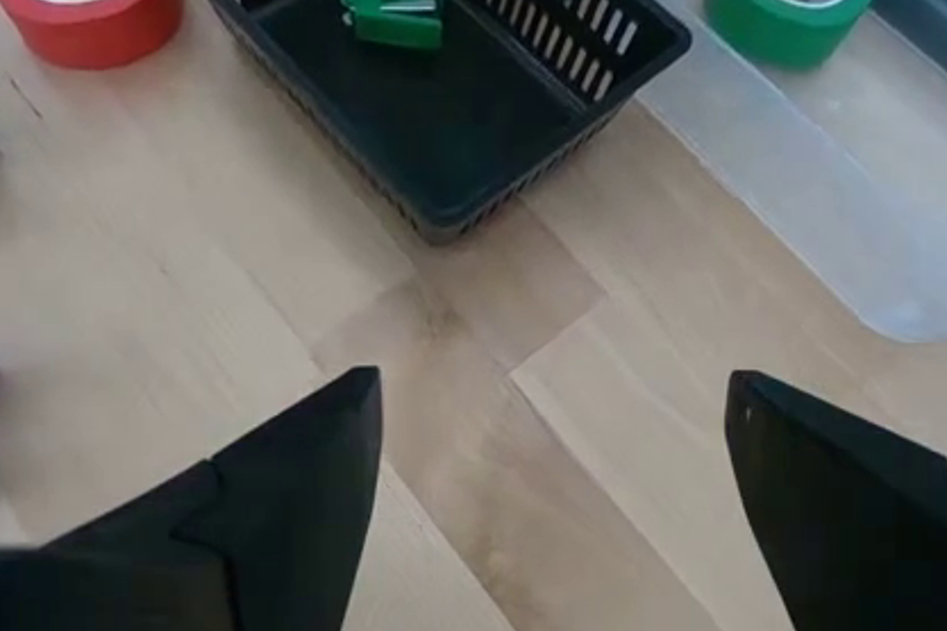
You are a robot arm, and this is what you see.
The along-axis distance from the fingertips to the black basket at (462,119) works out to 0.191 meters.
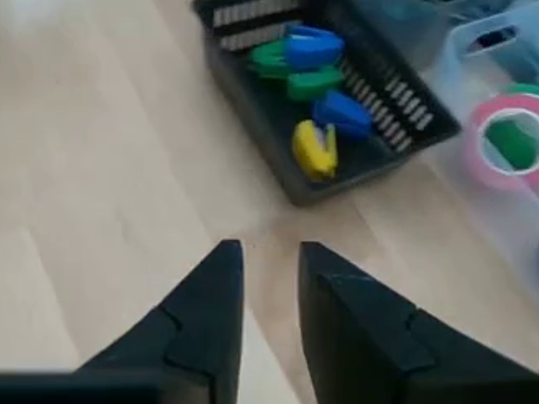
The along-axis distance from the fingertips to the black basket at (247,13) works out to 0.289 meters.
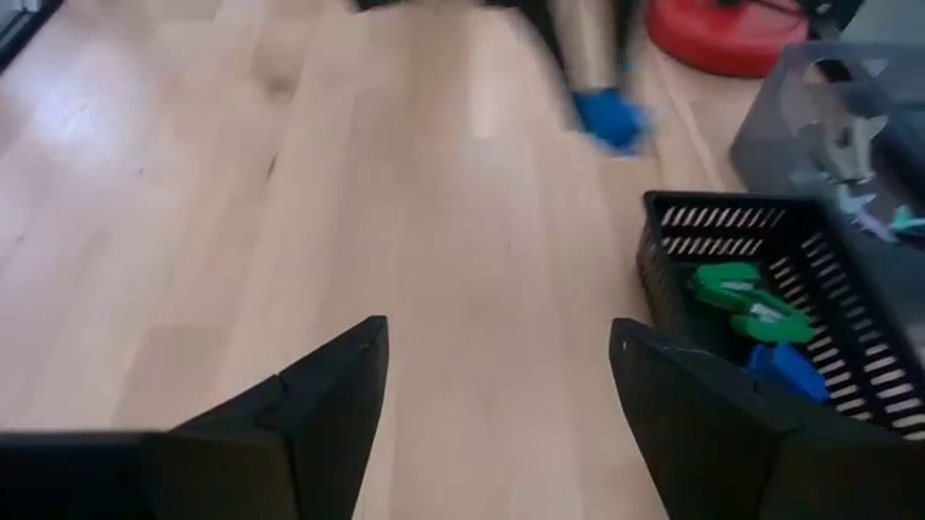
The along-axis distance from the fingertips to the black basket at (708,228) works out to 0.178 meters.
